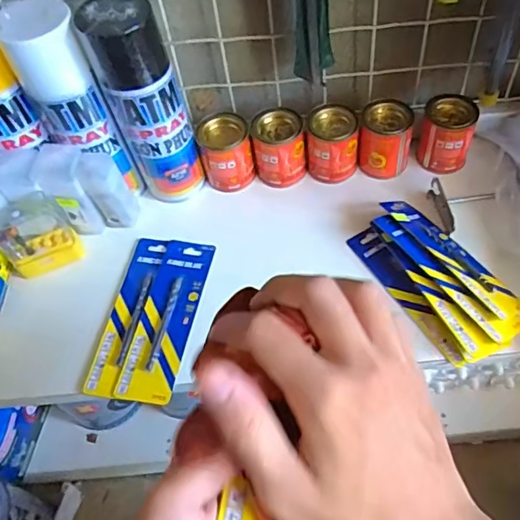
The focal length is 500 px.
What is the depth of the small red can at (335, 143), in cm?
54.6
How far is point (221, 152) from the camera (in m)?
0.522
